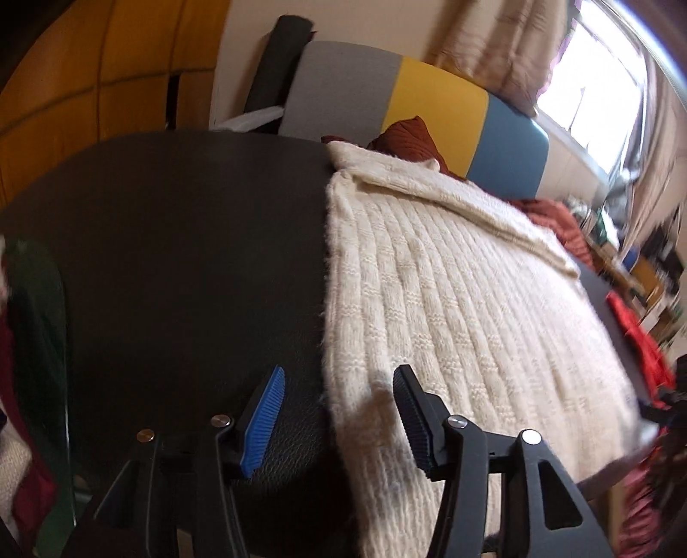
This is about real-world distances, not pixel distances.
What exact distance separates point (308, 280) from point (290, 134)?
978 millimetres

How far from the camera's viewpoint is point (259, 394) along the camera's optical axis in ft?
0.320

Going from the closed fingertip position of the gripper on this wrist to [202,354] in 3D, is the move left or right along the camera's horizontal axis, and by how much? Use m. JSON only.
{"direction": "left", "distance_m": 0.076}

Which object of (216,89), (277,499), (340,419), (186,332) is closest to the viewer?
(277,499)

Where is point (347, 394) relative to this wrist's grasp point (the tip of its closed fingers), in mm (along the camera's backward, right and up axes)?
(7, 5, -13)

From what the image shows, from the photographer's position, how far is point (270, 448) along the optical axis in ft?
0.344

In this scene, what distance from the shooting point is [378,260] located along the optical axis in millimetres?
209

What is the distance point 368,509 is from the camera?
86 millimetres

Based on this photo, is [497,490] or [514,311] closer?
[497,490]

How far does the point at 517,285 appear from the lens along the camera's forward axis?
239 mm

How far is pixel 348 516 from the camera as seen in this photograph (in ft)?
0.291

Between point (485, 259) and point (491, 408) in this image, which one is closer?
point (491, 408)

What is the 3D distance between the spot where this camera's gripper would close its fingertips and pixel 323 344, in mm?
24

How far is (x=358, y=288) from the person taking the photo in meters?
0.180

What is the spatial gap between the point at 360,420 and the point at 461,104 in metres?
1.136

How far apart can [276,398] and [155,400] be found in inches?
2.65

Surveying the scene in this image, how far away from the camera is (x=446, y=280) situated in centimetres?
20.8

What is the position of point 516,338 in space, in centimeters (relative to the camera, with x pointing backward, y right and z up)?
(-17.7, 14.4, -3.4)

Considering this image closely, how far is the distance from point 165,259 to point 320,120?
963 millimetres

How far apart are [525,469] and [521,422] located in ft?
0.327

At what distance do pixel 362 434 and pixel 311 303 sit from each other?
0.301 ft

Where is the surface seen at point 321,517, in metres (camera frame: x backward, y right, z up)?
(-0.086, -0.007, -0.097)

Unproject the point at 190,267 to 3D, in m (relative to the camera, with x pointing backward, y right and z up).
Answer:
(-0.171, -0.108, 0.022)

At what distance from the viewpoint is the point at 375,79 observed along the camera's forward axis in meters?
0.753

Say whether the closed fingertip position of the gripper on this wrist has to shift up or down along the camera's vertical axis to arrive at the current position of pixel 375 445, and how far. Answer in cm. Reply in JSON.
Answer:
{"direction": "down", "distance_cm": 3.4}

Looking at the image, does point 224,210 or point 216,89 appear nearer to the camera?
point 224,210

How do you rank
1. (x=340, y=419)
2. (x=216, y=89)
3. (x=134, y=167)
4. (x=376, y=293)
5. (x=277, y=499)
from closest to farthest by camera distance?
1. (x=277, y=499)
2. (x=340, y=419)
3. (x=376, y=293)
4. (x=134, y=167)
5. (x=216, y=89)
